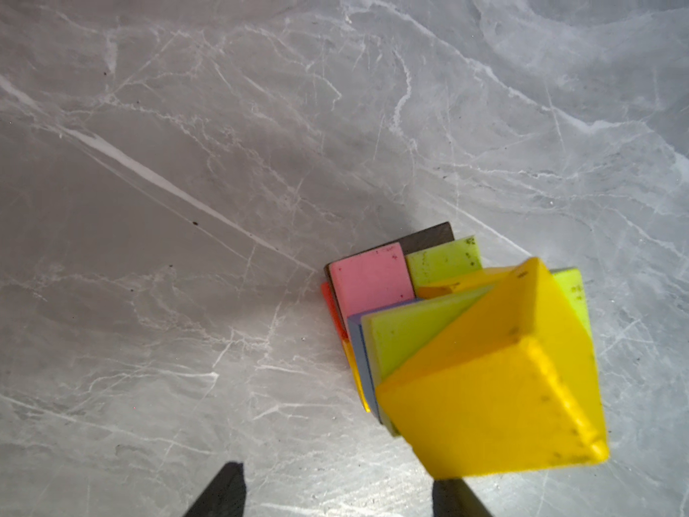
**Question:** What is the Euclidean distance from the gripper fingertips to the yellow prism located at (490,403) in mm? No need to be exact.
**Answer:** 51

